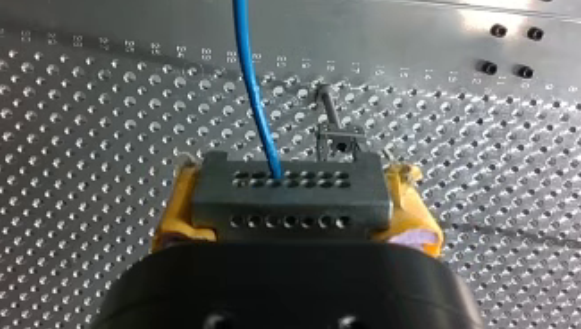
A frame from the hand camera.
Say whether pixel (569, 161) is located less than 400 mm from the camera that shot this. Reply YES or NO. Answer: NO.
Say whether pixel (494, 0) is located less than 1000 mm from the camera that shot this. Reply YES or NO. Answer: YES.
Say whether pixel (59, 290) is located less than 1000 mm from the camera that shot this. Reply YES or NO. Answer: YES.
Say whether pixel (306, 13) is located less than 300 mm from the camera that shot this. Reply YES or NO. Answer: NO.
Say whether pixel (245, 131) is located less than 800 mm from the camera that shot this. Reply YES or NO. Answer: YES.
